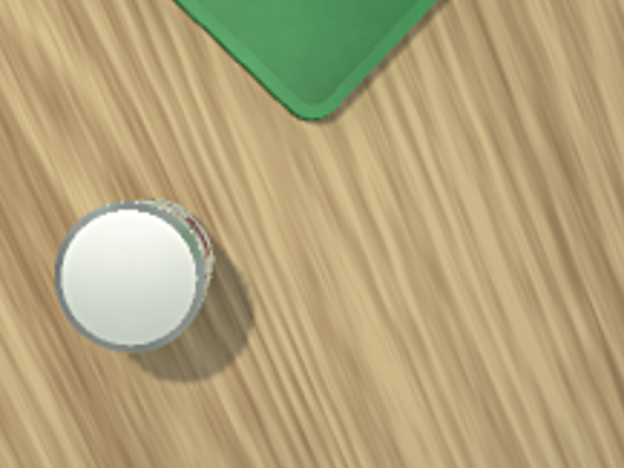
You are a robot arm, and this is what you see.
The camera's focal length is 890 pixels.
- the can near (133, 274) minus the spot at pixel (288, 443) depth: -0.132 metres
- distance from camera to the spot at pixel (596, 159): 0.513 metres
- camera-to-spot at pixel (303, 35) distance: 0.493 metres
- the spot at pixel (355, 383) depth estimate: 0.507 metres
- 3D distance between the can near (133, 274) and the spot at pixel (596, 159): 0.276 metres
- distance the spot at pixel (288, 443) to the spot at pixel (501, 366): 0.129 metres
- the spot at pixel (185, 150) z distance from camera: 0.494 metres
